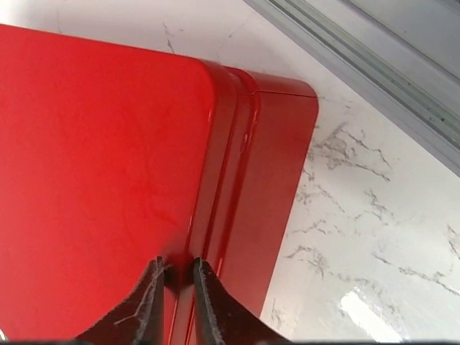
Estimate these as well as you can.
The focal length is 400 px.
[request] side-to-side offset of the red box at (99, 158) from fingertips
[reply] Roughly 0.033 metres left.
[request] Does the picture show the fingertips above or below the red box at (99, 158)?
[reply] The fingertips appear below the red box at (99, 158) in the picture.
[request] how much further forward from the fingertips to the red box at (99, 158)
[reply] About 0.041 metres, forward only.
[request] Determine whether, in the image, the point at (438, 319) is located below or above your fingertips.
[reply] In the image, the point at (438, 319) is below the fingertips.
